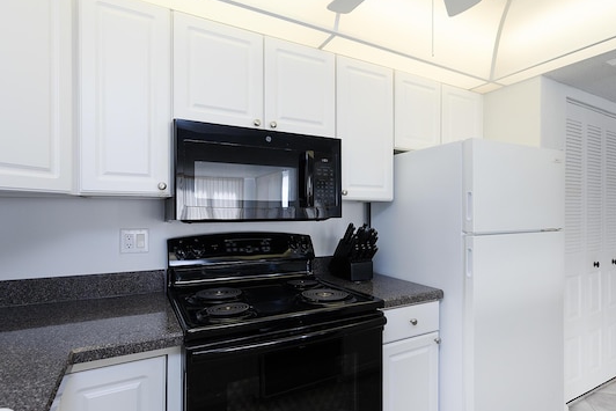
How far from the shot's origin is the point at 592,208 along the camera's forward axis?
2.54 m

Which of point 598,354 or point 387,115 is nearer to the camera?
point 387,115

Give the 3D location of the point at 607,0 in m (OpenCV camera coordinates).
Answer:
(1.50, -1.03, 1.77)

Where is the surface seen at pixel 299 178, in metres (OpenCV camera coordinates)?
(-0.04, -0.13, 1.72)

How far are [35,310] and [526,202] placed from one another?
2.29m

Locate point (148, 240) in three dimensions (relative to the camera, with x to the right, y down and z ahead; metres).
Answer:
(-0.78, 0.17, 1.68)

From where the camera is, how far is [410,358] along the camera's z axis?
1638 mm

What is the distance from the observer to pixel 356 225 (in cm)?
228

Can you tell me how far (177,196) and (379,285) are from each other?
1107 millimetres

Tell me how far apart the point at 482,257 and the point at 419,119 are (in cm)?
95

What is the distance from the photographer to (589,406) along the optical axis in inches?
91.9

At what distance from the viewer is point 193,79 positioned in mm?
1512

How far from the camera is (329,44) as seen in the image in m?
1.83

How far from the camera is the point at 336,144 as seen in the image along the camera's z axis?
1.80 m

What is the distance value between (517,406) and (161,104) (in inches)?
87.5

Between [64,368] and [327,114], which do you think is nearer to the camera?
[64,368]

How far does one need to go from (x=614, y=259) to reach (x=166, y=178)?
10.7 feet

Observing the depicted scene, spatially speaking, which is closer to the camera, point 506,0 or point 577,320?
point 506,0

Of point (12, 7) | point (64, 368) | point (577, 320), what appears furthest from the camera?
point (577, 320)

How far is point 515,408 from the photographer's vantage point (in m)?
1.74

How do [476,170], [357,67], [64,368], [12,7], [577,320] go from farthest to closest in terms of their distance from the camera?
[577,320] > [357,67] > [476,170] > [12,7] > [64,368]

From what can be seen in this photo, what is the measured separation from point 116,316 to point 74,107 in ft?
2.66

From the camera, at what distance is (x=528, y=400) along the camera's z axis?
70.3 inches
